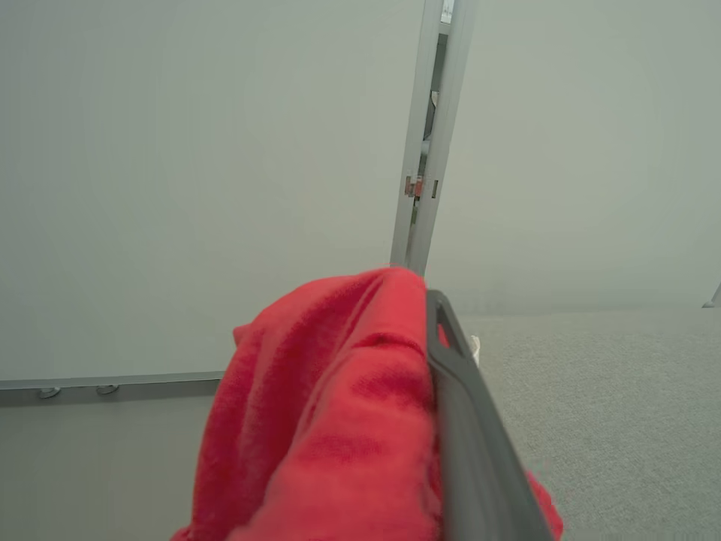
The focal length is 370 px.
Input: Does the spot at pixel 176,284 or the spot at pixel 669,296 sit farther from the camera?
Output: spot at pixel 669,296
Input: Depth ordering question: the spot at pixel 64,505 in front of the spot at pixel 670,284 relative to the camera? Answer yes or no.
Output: yes
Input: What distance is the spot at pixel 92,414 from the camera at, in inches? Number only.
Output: 29.9
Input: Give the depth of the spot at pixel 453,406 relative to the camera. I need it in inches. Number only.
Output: 2.8
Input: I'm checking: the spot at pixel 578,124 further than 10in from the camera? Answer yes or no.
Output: yes
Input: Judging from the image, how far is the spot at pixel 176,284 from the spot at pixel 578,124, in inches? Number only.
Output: 32.6
